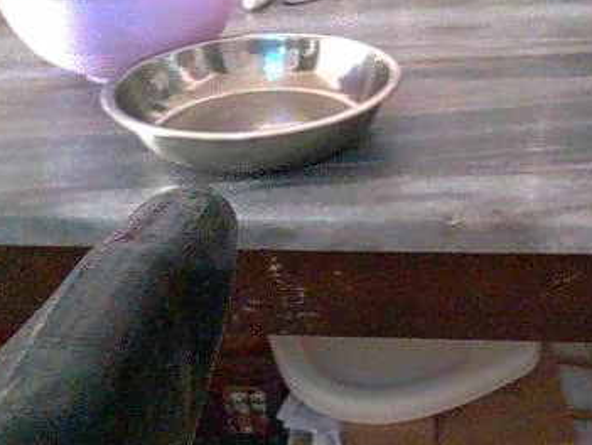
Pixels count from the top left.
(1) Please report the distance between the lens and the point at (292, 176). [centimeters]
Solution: 31.1cm
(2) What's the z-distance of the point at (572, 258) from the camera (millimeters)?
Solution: 269mm
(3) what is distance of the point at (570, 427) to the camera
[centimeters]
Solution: 72.2cm
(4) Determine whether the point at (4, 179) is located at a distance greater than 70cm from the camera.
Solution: no
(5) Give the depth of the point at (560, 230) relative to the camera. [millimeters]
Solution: 264mm
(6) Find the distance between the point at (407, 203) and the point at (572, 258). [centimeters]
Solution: 7.2cm
